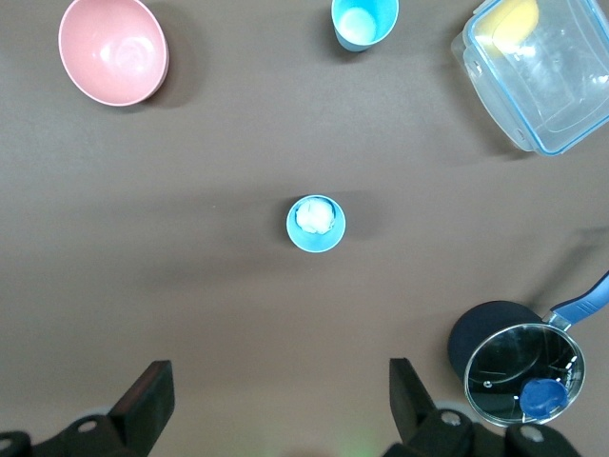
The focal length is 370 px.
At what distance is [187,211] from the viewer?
56.4 cm

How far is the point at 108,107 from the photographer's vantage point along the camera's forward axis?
528 millimetres

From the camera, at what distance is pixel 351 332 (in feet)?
2.003

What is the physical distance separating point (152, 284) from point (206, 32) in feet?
1.268

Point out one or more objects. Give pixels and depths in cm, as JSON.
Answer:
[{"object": "upright blue cup", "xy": [316, 224], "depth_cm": 54.7}]

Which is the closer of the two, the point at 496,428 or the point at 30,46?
the point at 30,46

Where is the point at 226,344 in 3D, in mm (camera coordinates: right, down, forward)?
(-134, 192, 617)

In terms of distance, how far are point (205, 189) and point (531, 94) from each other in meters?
0.472

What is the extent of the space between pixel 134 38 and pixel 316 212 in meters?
0.348

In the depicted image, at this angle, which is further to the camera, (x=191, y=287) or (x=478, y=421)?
(x=478, y=421)

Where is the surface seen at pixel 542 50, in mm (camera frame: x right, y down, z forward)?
(305, -231, 471)

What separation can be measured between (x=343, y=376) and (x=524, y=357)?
294 millimetres

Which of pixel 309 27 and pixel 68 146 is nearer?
pixel 309 27

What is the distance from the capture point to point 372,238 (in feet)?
1.876

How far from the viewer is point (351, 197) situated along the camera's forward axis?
557 millimetres

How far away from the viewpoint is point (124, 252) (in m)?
0.580

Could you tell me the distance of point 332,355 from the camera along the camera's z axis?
2.037ft

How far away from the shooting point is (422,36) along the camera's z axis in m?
0.502
